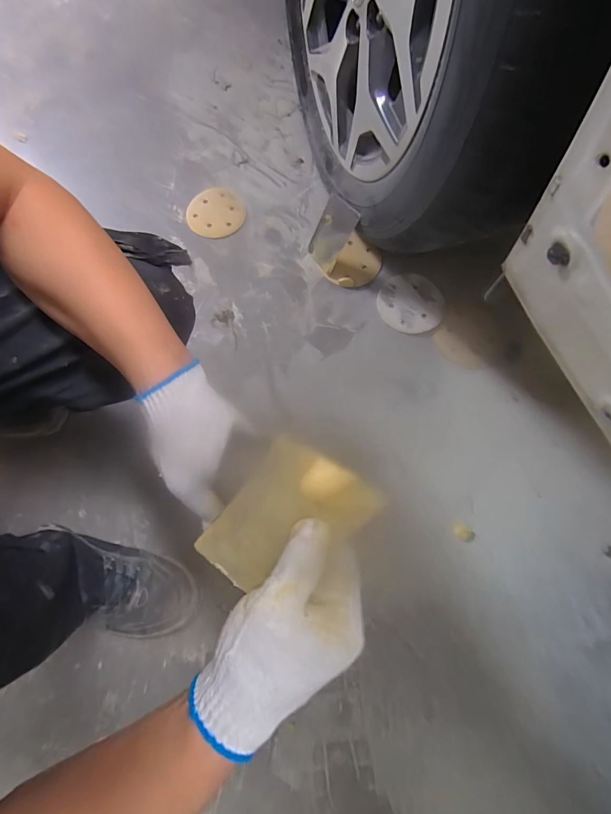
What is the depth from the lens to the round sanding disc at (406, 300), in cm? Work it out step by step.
Edges: (376, 304), (444, 304)
Real span across the line of sight ≈ 12.5 cm
Apparent span = 444 − 376 = 68 px
Focal length ≈ 380 px
Depth = focal length × real span / apparent span = 380 × 12.5 / 68 = 69.9 cm
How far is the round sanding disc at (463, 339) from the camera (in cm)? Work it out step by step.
Edges: (433, 337), (501, 338)
Real span across the line of sight ≈ 11.9 cm
Apparent span = √((501 − 433)² + (338 − 337)²) = 68 px
Depth = focal length × real span / apparent span = 380 × 11.9 / 68 = 66.5 cm
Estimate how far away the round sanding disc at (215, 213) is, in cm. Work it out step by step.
Edges: (184, 214), (246, 214)
Real span across the line of sight ≈ 12.4 cm
Apparent span = 246 − 184 = 62 px
Depth = focal length × real span / apparent span = 380 × 12.4 / 62 = 76.0 cm
